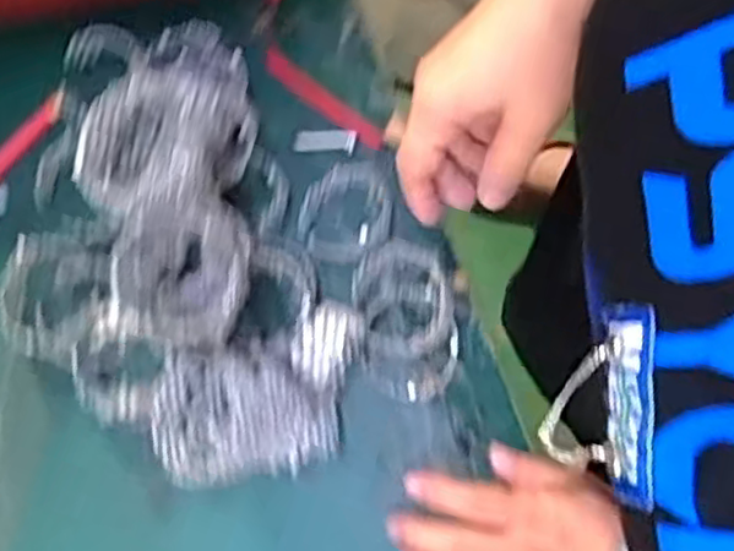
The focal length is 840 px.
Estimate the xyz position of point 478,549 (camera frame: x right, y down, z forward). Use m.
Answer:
(0.062, 0.152, 0.478)

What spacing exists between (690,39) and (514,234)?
15.10 inches

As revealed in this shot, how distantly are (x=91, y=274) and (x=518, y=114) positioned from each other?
0.29 meters

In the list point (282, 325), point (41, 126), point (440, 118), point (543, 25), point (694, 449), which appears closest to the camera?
point (694, 449)

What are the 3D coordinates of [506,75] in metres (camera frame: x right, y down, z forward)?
(0.058, -0.084, 0.349)

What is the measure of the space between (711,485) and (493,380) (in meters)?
0.33

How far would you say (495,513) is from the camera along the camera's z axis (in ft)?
1.56

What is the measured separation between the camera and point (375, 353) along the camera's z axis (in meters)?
0.50

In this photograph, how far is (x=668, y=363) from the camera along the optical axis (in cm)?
22.1

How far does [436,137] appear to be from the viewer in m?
0.38

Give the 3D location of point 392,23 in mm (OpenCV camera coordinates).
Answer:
(38, -385, 1265)

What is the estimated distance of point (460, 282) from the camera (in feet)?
1.79

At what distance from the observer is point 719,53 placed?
0.656 ft

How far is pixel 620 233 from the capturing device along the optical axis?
0.24 metres

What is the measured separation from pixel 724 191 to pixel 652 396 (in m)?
0.06

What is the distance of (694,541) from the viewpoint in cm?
21.2

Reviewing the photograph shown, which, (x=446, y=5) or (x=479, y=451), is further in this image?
(x=446, y=5)

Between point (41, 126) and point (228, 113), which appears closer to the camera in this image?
point (228, 113)

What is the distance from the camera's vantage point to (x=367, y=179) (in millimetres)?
533

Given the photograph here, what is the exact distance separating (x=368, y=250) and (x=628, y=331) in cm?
29.4

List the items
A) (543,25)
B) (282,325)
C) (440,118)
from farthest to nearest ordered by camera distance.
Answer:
1. (282,325)
2. (440,118)
3. (543,25)

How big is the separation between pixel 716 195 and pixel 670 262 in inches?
0.91

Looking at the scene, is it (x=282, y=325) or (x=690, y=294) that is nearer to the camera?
(x=690, y=294)
